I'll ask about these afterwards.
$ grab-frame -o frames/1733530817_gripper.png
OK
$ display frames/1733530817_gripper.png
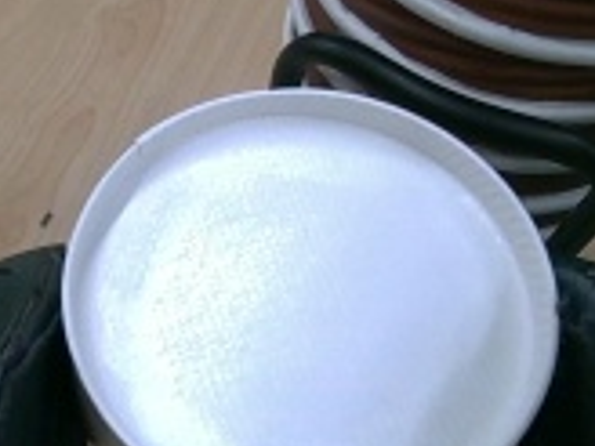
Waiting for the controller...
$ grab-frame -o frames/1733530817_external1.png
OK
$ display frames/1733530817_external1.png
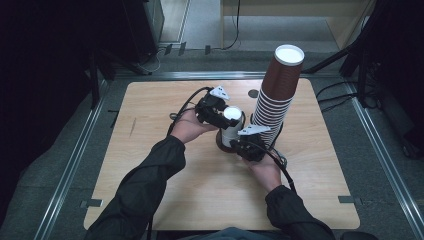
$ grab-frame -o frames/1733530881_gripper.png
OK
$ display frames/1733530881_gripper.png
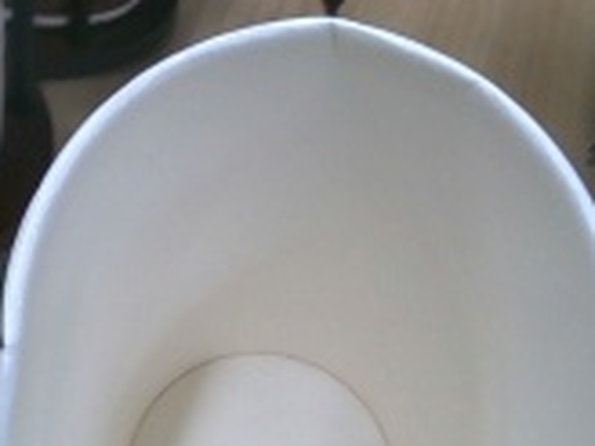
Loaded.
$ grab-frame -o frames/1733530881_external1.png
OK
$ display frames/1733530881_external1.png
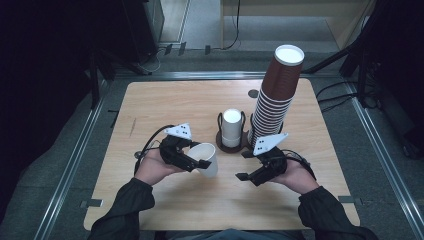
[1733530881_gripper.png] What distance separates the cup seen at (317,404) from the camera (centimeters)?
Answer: 13.8 centimetres
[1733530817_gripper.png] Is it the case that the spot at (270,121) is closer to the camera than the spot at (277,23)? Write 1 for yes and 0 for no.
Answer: 1
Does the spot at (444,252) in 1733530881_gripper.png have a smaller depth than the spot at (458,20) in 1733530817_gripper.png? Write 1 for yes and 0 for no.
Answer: 1
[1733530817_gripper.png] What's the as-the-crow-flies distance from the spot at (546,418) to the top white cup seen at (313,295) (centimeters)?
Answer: 3.2 centimetres
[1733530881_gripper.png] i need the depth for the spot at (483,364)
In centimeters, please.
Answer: 10.0 centimetres
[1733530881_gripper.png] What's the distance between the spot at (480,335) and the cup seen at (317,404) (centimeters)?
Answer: 4.6 centimetres
